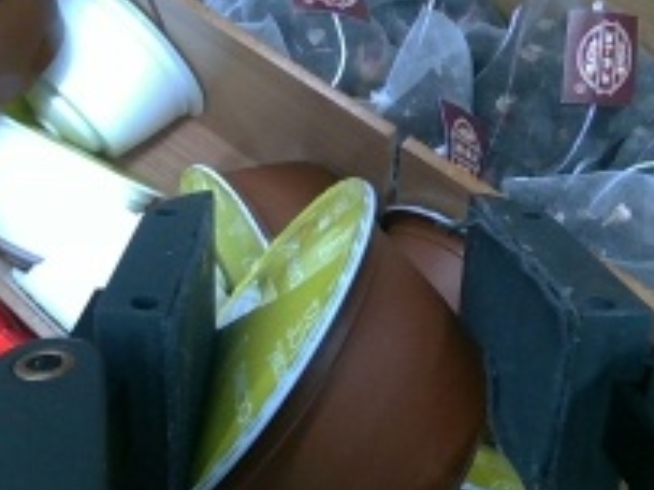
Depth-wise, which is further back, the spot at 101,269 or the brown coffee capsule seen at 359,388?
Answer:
spot at 101,269
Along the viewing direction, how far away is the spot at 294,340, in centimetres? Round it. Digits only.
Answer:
8
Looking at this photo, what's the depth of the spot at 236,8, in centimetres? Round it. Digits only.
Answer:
16
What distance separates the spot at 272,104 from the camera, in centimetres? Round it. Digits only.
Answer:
16
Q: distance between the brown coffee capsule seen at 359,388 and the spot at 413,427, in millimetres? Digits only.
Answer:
9
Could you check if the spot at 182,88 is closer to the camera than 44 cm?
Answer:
yes
